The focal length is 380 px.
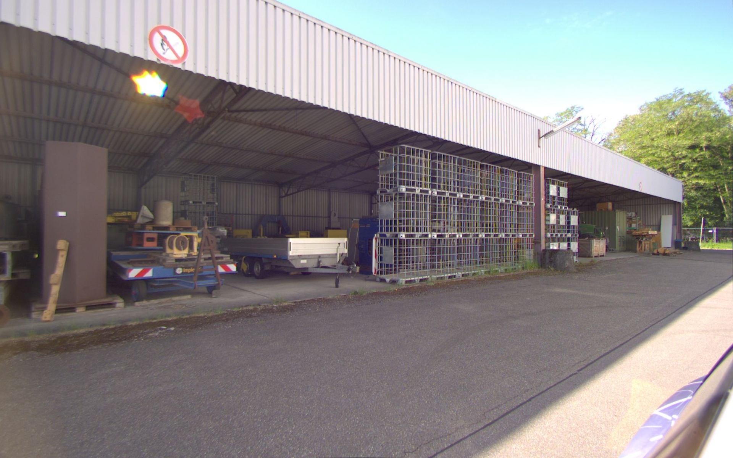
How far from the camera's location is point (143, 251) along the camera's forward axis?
8.77m

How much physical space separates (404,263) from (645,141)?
4398cm

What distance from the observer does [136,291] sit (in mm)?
6868

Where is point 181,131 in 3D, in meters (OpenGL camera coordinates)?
(-6.06, 3.01, -12.72)

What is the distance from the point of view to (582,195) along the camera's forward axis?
31.0 metres

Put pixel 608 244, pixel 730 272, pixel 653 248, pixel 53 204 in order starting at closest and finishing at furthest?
pixel 53 204, pixel 730 272, pixel 608 244, pixel 653 248

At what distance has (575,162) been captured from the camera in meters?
16.7

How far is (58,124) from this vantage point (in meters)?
12.5

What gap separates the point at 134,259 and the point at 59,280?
1.34 metres

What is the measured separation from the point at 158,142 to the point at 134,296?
31.8ft

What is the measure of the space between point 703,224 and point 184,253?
52.4 metres

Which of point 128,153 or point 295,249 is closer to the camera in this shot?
point 295,249

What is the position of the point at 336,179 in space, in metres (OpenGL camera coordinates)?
(-1.55, 2.67, -23.04)

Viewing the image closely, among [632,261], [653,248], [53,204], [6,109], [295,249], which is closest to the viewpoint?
[53,204]

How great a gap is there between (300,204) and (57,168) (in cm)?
1813

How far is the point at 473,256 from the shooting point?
1194cm

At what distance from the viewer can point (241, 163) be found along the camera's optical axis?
18566mm

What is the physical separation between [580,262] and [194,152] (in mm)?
17434

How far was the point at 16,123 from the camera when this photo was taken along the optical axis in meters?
12.3

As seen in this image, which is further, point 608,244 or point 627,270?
point 608,244

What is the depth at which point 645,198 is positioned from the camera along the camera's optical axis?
112ft

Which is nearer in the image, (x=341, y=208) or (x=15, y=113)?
(x=15, y=113)

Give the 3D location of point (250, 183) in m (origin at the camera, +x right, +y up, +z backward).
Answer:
(-6.45, 2.31, -22.00)
